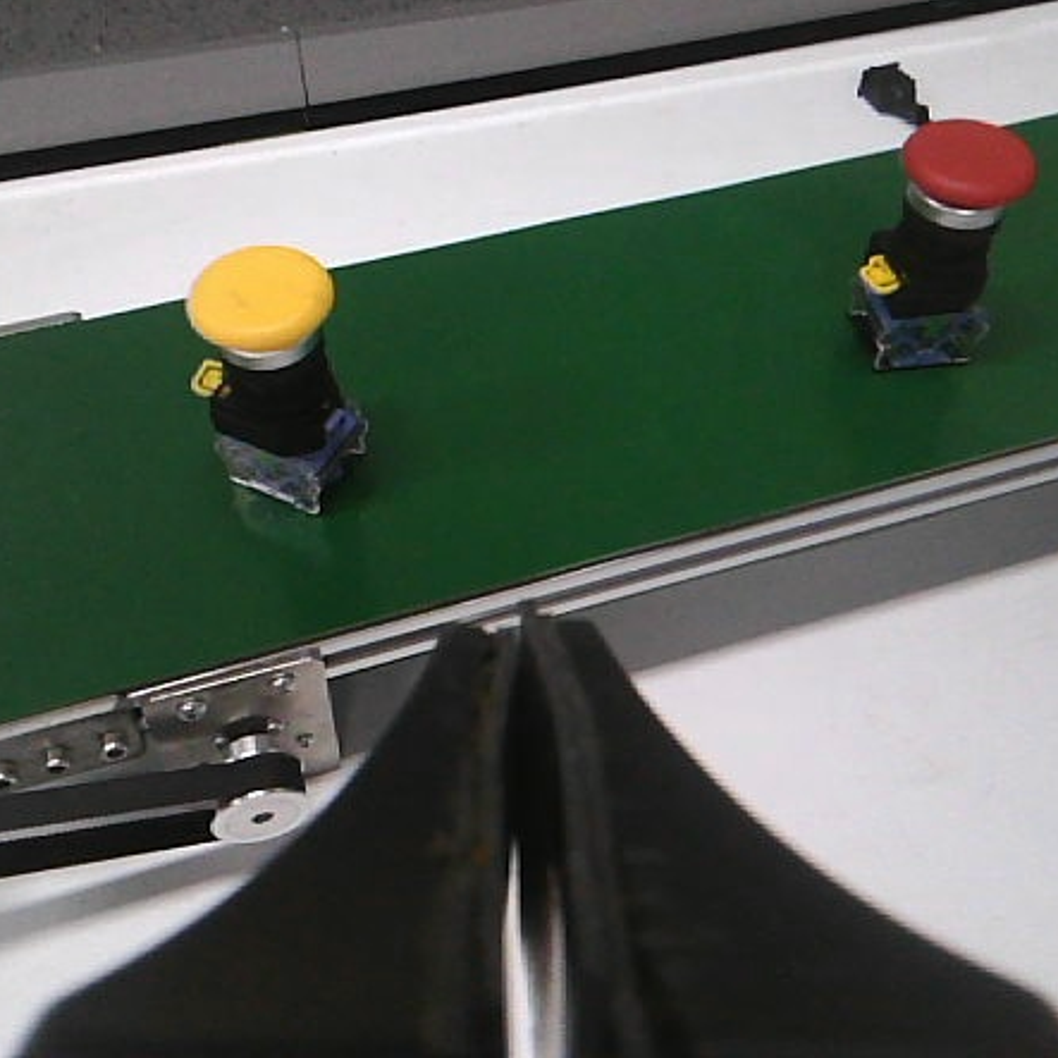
- What width must the gripper clear to close on the yellow button at 261,299 in centimetres? Roughly is fine.
- Around 4 cm across.
- Teleop here, how wide is the round red-capped push button at 968,163 so I can set the jaws in centimetres? Roughly is fine.
- Something like 4 cm.
- Tell me how far it is between the round red-capped push button at 968,163 and the yellow button at 261,299. (in centimetres) Roughly is fine.
- I get 20 cm.
